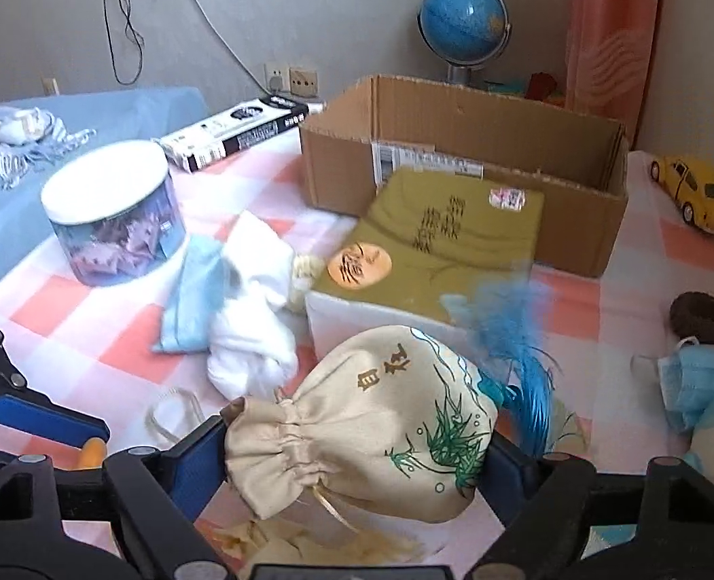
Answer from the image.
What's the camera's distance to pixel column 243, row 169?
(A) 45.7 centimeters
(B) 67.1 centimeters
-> A
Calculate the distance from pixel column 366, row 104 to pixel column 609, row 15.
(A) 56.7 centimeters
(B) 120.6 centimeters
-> A
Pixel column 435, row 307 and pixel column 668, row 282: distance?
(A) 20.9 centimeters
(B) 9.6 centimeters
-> A
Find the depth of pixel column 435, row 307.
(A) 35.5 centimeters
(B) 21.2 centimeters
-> B
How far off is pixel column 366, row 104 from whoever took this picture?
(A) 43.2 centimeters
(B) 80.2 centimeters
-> A
